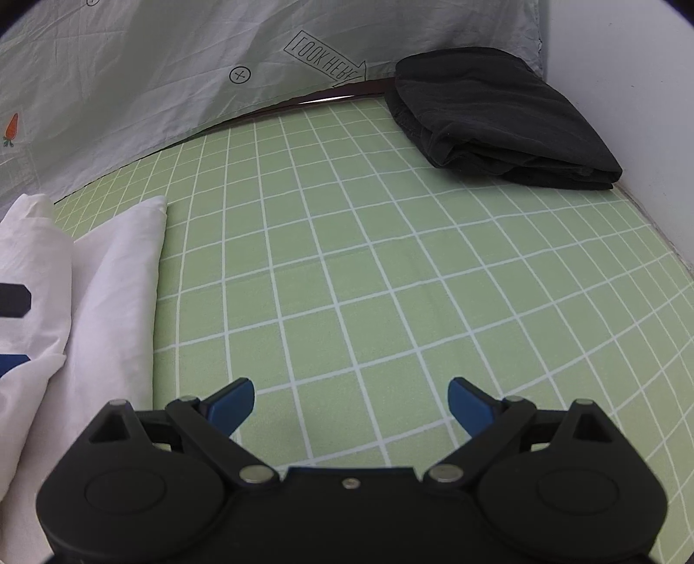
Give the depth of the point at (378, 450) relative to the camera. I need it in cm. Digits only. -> 15.7
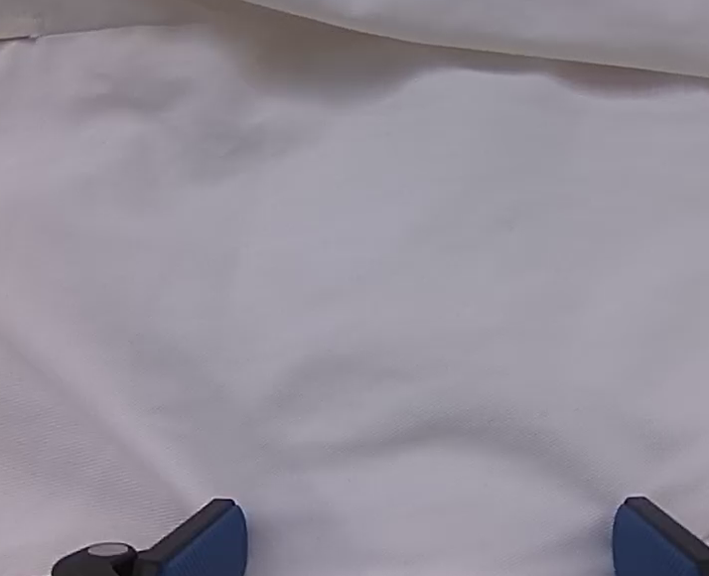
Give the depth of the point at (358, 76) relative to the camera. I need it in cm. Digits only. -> 19.4
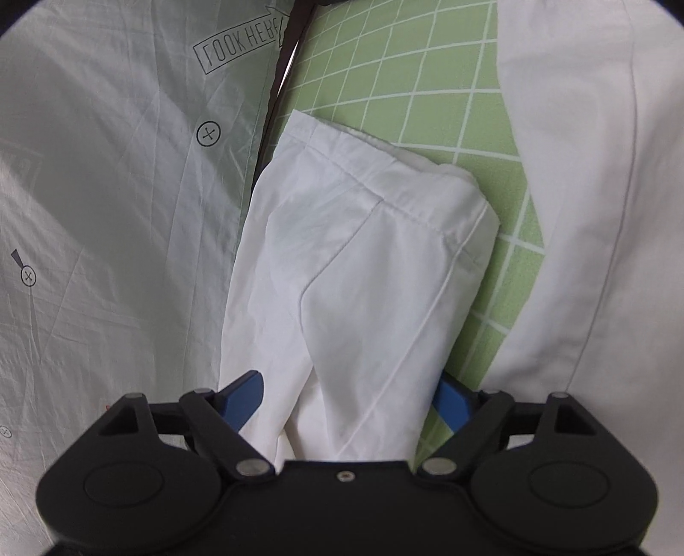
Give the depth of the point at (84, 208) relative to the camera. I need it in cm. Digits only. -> 26.1
